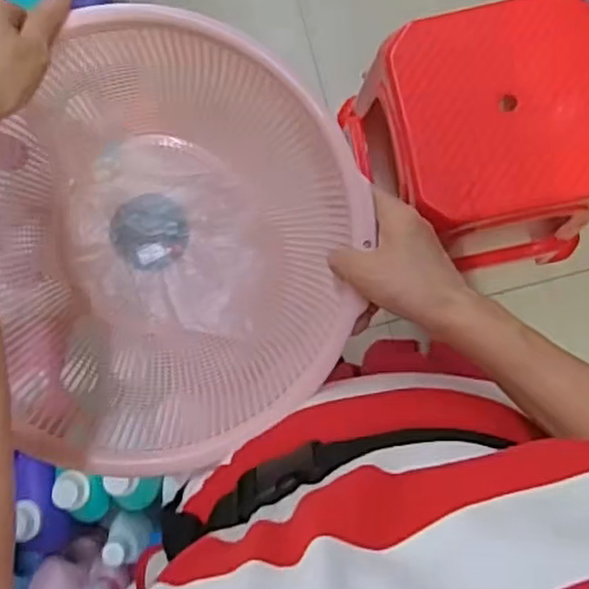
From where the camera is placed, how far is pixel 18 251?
517mm

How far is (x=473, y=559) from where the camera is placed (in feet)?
0.86

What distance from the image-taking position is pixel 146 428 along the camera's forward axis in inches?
20.14

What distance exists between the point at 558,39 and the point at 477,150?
18.7cm

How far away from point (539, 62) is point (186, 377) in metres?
0.64

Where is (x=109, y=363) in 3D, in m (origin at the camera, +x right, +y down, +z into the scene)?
(-0.144, 0.051, 0.526)

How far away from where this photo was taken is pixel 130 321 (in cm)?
53.9

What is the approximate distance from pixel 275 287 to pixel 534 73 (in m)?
0.54

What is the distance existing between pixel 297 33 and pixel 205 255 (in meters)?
0.99

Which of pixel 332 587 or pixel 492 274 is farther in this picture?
pixel 492 274

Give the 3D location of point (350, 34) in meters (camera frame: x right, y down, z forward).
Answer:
(0.110, -0.518, 1.284)

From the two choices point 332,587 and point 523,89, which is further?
point 523,89

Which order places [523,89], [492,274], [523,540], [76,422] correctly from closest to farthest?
[523,540]
[76,422]
[523,89]
[492,274]

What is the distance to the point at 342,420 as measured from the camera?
1.512 feet

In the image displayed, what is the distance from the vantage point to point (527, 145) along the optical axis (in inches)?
33.53

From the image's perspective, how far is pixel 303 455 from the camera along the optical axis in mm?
414

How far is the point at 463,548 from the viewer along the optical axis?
26.9cm

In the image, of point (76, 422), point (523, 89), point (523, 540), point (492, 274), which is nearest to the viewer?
point (523, 540)

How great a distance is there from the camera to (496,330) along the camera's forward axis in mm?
407

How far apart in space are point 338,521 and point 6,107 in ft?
0.94

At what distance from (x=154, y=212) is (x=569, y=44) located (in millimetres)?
633

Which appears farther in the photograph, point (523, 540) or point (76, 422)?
point (76, 422)

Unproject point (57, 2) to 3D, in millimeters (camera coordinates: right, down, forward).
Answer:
(-154, -190, 416)
